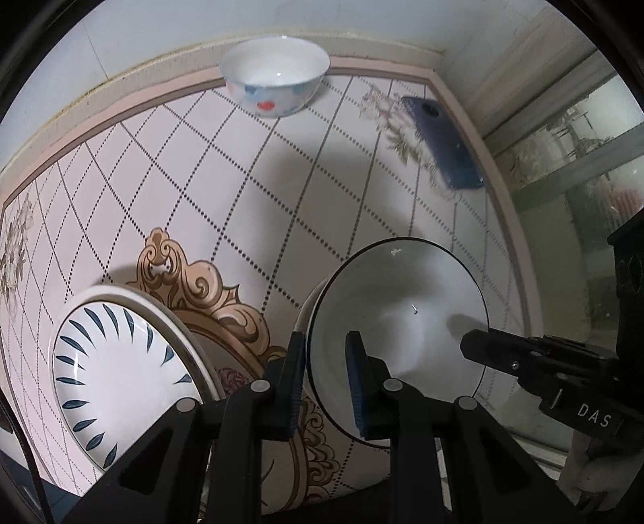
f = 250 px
Prompt: Camera-to-surface at (247, 155) range?
Response: I'd estimate 0.221 metres.

Prompt: Camera-to-surface at (331, 112) range?
Response: I'd estimate 0.249 metres.

Prompt: Camera-to-surface at (432, 352) range?
Response: I'd estimate 0.154 metres.

